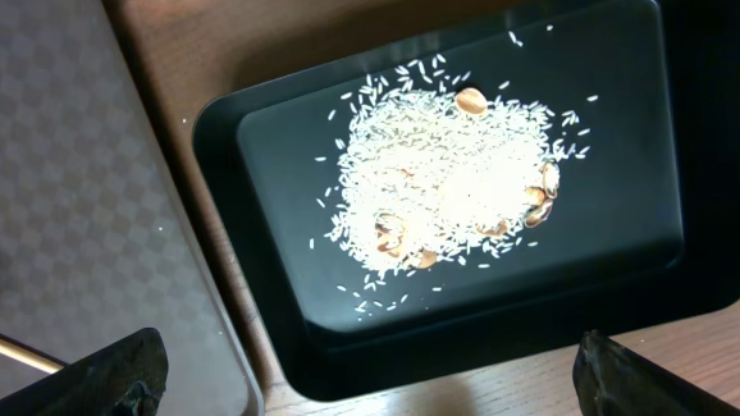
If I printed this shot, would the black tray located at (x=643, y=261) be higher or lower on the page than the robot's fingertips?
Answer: Higher.
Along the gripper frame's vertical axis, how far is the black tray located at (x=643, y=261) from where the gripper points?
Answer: Down by 64 millimeters.
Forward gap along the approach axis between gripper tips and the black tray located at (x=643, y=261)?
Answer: Approx. 155 millimeters.
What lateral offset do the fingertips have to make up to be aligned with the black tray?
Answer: Right by 175 millimeters.
